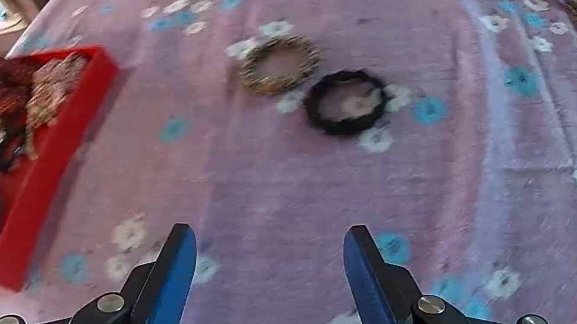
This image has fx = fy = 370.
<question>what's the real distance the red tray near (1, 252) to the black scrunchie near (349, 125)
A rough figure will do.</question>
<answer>28 cm</answer>
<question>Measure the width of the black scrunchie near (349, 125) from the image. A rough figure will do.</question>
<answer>6 cm</answer>
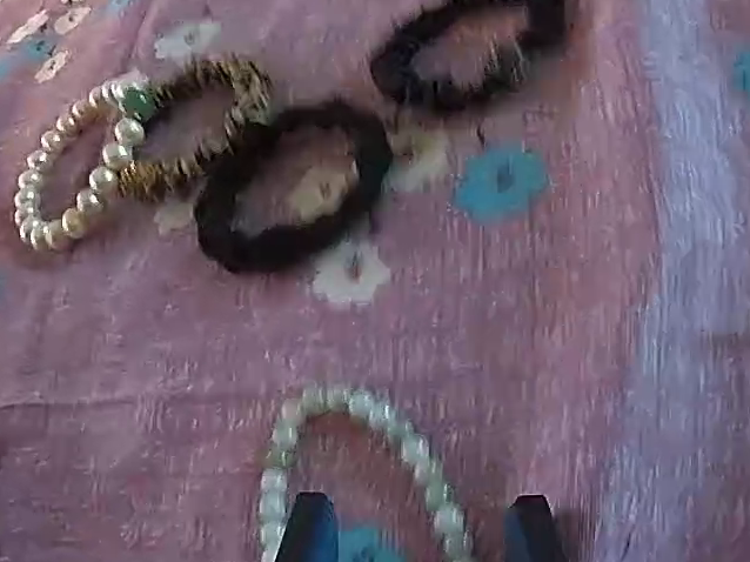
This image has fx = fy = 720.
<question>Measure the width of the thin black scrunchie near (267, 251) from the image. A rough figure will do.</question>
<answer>6 cm</answer>
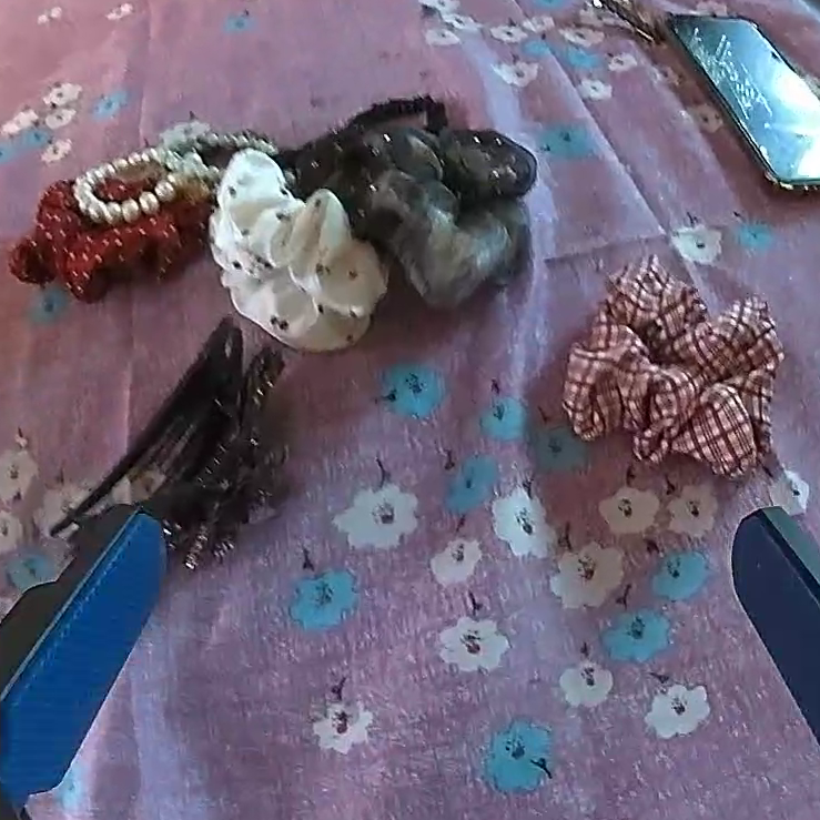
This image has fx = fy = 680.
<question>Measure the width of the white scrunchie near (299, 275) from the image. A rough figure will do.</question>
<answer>7 cm</answer>
